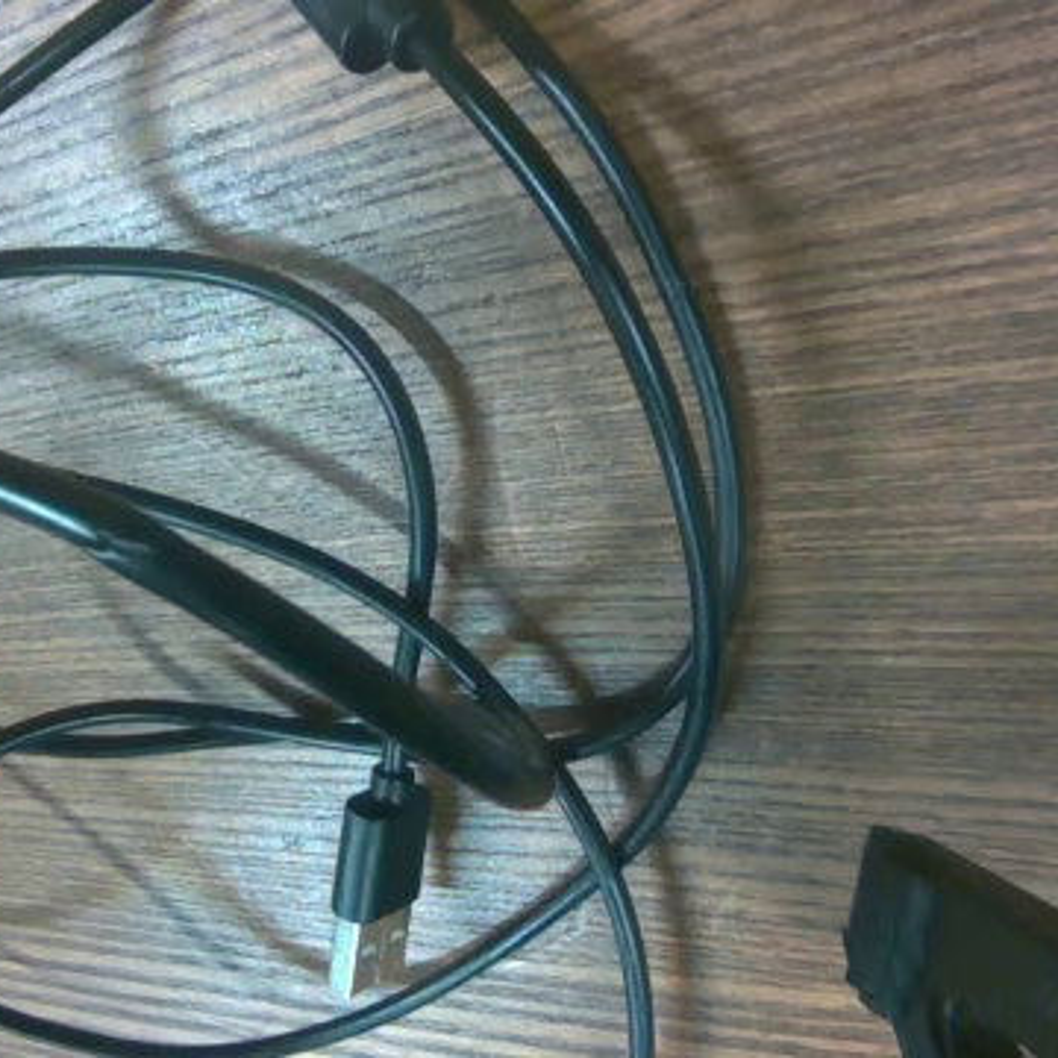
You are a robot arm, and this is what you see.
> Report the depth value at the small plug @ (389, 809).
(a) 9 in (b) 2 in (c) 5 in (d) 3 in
(c) 5 in
